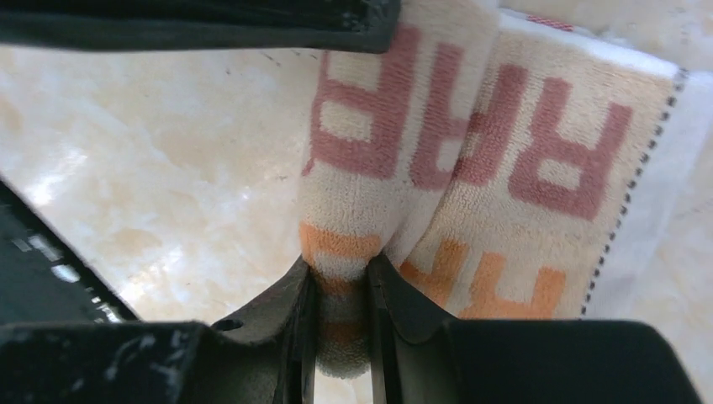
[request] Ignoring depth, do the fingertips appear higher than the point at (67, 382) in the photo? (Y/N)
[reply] Y
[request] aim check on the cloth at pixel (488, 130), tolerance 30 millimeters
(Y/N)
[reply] N
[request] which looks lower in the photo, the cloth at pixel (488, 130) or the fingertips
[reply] the fingertips
